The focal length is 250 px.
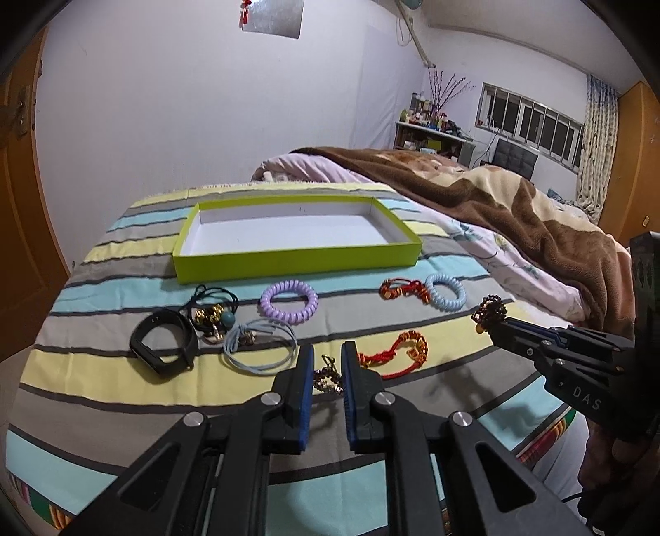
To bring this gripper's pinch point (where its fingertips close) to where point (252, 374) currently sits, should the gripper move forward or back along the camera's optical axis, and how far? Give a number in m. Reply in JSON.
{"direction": "forward", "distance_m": 0.040}

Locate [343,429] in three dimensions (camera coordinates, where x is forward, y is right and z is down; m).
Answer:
(0.143, 0.011, 0.094)

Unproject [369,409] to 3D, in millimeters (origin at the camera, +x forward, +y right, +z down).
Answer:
(76, 14, 41)

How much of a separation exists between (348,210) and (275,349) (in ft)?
0.902

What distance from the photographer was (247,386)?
6.37 inches

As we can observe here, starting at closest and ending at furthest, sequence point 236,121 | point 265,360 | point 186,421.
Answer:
1. point 186,421
2. point 265,360
3. point 236,121

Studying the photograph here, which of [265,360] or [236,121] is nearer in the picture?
[265,360]

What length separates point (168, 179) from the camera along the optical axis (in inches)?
40.92

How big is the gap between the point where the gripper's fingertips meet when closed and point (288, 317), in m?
0.086

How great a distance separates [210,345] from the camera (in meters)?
0.184

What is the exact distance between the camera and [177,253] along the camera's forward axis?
22.4 cm

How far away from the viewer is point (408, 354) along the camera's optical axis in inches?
7.77

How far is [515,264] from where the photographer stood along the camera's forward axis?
47.8cm

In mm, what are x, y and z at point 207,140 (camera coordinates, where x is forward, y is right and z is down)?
(1075, -621, -749)

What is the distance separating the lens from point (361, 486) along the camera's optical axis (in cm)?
11.2

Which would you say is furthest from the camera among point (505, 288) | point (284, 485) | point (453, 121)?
point (453, 121)

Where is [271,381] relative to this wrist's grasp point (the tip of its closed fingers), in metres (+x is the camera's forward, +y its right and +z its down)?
(0.038, -0.039, 0.035)

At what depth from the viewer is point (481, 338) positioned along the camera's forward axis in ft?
0.714

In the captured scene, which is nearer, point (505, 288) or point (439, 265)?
point (439, 265)

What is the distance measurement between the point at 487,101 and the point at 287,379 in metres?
2.959

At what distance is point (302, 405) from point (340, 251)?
19.8cm

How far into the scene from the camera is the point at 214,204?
1.092 ft

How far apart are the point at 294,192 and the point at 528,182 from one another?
0.848m

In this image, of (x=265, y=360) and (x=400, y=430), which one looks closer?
(x=400, y=430)

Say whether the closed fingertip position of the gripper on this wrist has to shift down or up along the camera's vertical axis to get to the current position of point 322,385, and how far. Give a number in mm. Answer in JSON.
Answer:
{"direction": "down", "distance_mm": 20}

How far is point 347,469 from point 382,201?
451 mm

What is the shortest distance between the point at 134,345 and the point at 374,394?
180 millimetres
